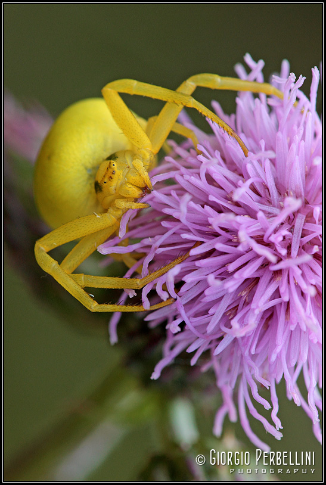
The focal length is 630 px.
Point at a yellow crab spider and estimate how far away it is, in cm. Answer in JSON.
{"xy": [109, 174], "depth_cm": 3.4}
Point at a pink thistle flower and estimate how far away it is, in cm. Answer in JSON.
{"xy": [242, 251], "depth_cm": 3.1}
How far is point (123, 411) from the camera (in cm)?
4.3
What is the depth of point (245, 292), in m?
0.032
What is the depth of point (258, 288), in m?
0.031
